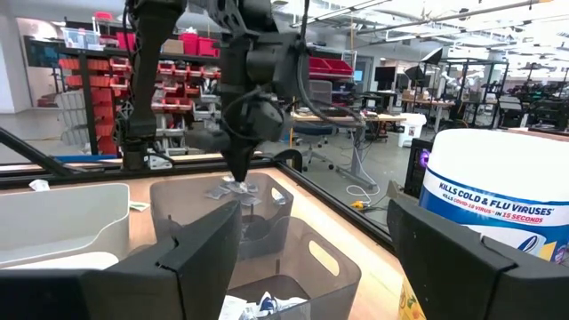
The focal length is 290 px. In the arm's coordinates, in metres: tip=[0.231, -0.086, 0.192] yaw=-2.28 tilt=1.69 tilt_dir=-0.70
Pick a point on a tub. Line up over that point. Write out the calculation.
Tub: pixel (499, 192)
Where the gripper would land: below the picture
Error right in the picture ≈ 0.144 m
Error up in the picture ≈ 0.093 m
Picture right, in the arm's axes = (cos(yaw), sin(yaw)) = (cos(-2.28), sin(-2.28)) = (-0.651, -0.759)
Picture up, in the arm's axes = (-sin(yaw), cos(yaw)) = (0.759, -0.651)
Move = error right × picture right + error up × picture up = 0.144 × (-0.651, -0.759) + 0.093 × (0.759, -0.651) = (-0.023, -0.170) m
Goal = tip + move = (0.231, -0.086) + (-0.023, -0.170) = (0.208, -0.256) m
Distance to move = √((-0.023)² + (-0.170)²) = 0.172 m
Lined up before the move (within 0.02 m)? 0.172 ≥ 0.02, so no
